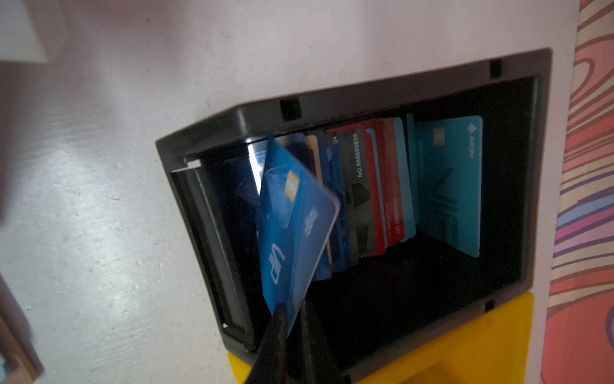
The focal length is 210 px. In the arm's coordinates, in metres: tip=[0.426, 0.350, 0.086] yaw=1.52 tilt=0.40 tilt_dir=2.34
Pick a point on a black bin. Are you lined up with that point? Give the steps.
Black bin: at (365, 97)
Spot straight below the gripper: (266, 247)
Gap right in the picture ≈ 0.024 m
Gap up in the picture ≈ 0.084 m
Picture right, in the arm's axes = (cos(yaw), sin(yaw)) = (cos(1.52), sin(1.52)) = (0.051, 0.999)
Picture up, in the arm's axes = (-sin(yaw), cos(yaw)) = (-0.999, 0.051)
Move = gap right × picture right + gap up × picture up = 0.024 × (0.051, 0.999) + 0.084 × (-0.999, 0.051) = (-0.083, 0.028) m
Goal = tip + move = (0.426, 0.350) + (-0.083, 0.028) = (0.343, 0.378) m
Length of the move = √((-0.083)² + 0.028²) = 0.088 m
Lined up (within 0.02 m)? 0.088 ≥ 0.02, so no
